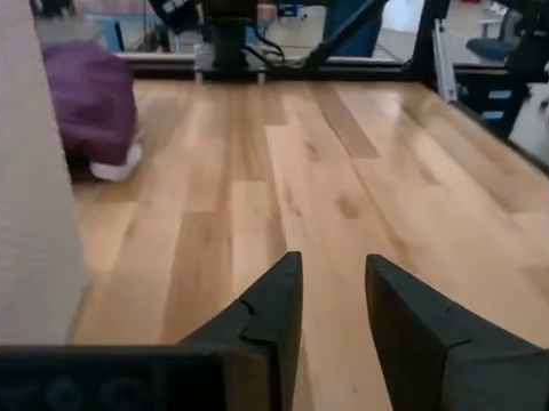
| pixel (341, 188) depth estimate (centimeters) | 38 |
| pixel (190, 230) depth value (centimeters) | 33 |
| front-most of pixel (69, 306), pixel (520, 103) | pixel (69, 306) |
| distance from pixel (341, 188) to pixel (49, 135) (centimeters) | 26 |
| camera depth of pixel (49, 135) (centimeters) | 21 |
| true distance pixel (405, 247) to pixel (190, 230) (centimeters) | 19 |
